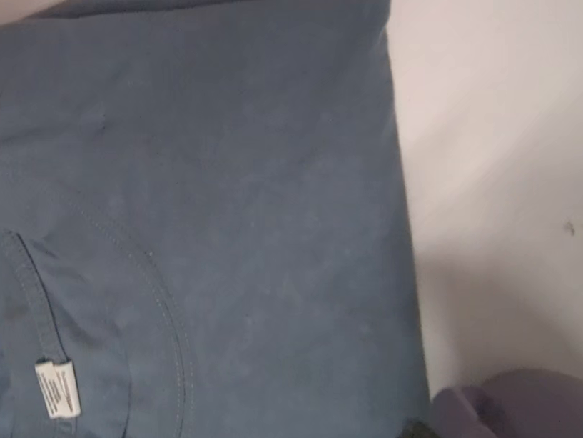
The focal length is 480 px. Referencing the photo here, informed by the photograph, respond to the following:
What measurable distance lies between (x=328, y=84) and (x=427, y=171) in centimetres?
5.8

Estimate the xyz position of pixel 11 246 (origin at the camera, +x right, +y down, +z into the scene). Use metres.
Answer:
(-0.132, 0.013, 0.204)

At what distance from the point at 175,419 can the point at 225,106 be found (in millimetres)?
135

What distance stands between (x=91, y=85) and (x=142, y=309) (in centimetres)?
9.8

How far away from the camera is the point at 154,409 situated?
0.729 feet

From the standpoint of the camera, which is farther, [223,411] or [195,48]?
[223,411]

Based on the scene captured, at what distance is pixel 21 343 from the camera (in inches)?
8.43

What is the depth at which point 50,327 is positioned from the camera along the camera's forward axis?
211 mm

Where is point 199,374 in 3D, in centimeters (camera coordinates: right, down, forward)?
(-4.3, 6.6, 22.2)

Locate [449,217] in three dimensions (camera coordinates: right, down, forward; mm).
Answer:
(63, -2, 236)

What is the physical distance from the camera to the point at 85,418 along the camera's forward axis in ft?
0.72

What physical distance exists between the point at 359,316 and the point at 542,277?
79mm

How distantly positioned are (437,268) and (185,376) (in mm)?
119

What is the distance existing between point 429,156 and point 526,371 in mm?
94

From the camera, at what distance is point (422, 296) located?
23.9 cm

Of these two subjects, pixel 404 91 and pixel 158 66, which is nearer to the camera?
pixel 158 66

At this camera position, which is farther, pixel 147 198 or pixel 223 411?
pixel 223 411

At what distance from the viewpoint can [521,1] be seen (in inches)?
8.82

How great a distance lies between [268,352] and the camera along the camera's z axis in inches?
8.80

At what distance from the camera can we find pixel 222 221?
211mm

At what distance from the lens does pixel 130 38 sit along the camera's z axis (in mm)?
195
